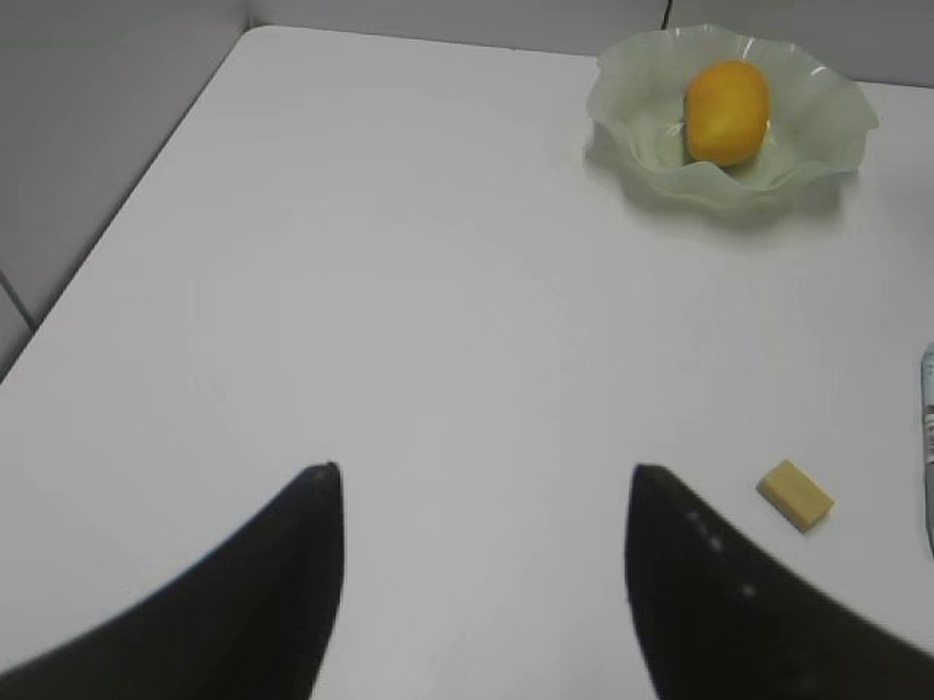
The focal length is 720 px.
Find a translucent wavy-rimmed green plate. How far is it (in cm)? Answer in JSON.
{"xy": [822, 117], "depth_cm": 56.9}
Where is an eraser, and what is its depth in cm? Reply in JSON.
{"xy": [785, 487], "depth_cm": 38.0}
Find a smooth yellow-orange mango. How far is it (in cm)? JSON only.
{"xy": [727, 95], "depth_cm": 55.1}
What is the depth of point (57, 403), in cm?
41.4
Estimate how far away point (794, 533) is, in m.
0.374
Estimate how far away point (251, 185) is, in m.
0.546
